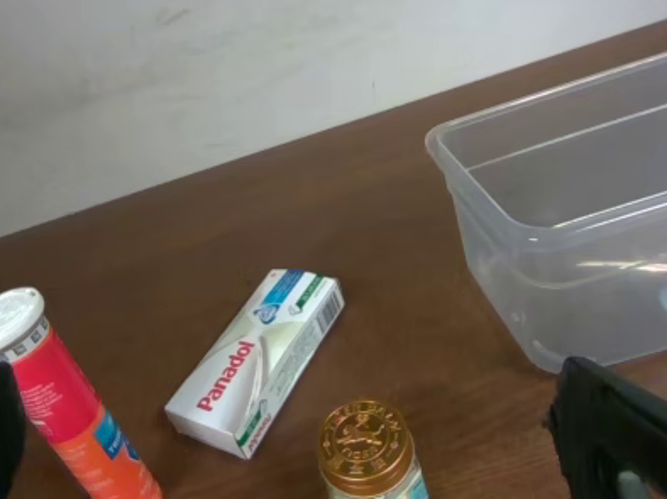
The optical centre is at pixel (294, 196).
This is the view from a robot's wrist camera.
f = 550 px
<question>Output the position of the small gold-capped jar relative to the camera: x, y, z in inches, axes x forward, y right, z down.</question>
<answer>(8.1, 1.1, 4.0)</answer>
